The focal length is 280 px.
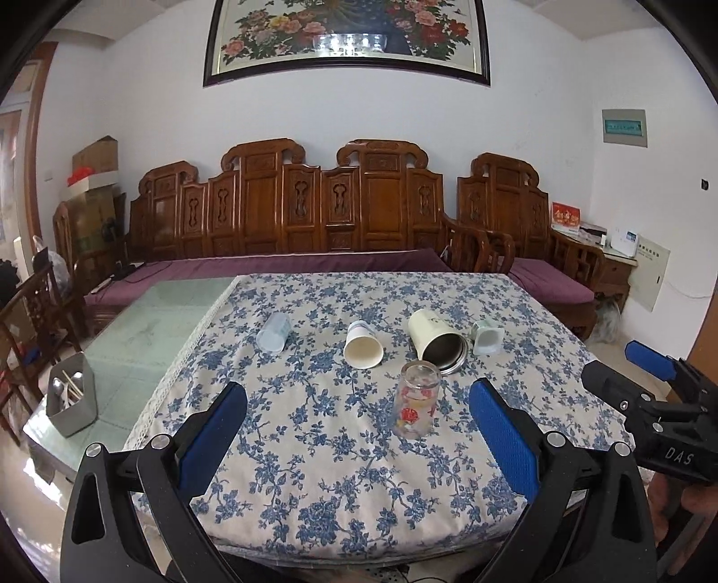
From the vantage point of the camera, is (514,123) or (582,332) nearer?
(582,332)

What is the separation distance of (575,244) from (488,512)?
164.4cm

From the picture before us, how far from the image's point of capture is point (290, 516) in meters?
0.252

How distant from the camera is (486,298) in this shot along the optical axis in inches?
30.55

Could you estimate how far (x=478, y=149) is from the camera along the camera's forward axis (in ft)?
4.637

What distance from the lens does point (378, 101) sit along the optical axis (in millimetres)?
1290

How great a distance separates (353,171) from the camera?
4.732 feet

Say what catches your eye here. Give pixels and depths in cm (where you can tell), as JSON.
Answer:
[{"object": "blue floral tablecloth", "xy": [350, 494], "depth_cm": 28.6}, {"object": "white paper cup", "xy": [363, 345], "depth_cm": 49.3}, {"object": "pale blue cup", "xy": [273, 331], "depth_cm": 52.0}, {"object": "small light green cup", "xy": [487, 337], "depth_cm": 52.7}, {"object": "bare glass tabletop", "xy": [135, 331]}]

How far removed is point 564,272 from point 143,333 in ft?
6.619

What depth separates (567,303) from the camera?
3.475ft

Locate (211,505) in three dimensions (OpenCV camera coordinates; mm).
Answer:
(-187, 256, 244)

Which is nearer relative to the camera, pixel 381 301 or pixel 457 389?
pixel 457 389

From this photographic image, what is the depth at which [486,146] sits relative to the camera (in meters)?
1.402

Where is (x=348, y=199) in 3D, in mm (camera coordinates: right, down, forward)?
(-56, -594, 1483)

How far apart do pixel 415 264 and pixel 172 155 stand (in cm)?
173.0

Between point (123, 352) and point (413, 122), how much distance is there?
173.3cm

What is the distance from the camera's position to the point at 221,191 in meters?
1.430

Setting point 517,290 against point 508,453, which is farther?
point 517,290
